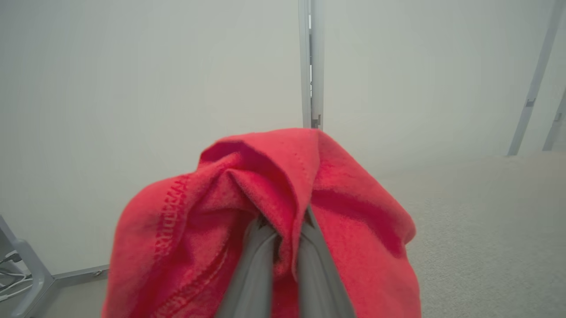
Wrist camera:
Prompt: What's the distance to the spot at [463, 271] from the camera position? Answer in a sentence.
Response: Its depth is about 10.6 inches.

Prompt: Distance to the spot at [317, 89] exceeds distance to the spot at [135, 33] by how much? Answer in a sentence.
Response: I'd say 7.1 inches.

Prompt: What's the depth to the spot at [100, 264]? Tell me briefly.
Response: Somewhere near 28.8 inches.

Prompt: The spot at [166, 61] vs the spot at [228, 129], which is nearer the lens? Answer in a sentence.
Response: The spot at [166, 61] sits closer.

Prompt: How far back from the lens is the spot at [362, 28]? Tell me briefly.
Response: 26.8 inches from the camera.

